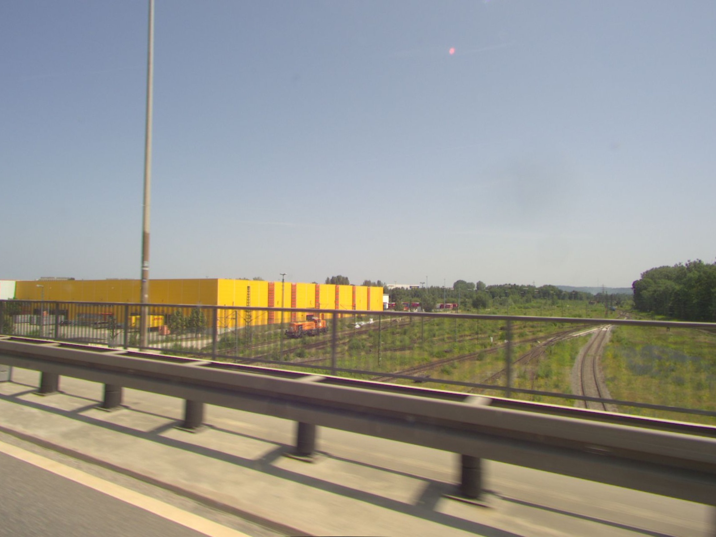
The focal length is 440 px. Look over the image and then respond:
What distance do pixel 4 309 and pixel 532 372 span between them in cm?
6171

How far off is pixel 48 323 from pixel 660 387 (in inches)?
2398

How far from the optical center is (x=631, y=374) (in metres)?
60.8

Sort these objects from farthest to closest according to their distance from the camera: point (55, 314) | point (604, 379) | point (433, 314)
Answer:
point (604, 379)
point (55, 314)
point (433, 314)

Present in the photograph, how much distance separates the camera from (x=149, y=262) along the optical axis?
9097mm

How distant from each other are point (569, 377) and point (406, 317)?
196 feet

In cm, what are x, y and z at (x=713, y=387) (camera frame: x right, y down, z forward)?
(3790, 1226, 4894)

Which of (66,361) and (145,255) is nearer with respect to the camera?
(66,361)

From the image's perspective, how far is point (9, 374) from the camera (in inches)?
234

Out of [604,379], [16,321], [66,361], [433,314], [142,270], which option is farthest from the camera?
[604,379]

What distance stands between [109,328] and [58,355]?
481 centimetres

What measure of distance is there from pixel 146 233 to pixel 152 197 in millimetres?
816

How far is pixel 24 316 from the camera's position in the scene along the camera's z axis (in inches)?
410

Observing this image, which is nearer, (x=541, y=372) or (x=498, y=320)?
(x=498, y=320)

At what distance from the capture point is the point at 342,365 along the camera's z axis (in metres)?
57.4

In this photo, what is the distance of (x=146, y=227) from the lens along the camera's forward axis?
9064 millimetres

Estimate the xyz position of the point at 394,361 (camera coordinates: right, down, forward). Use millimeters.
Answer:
(5348, 13396, 66054)

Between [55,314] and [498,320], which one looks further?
[55,314]

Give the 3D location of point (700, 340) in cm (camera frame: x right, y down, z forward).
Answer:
(335, 68, 448)

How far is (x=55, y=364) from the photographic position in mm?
4748

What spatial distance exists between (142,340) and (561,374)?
200ft

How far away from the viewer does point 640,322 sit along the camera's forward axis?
4.72 m

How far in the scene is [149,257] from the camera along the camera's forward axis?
9.10 m
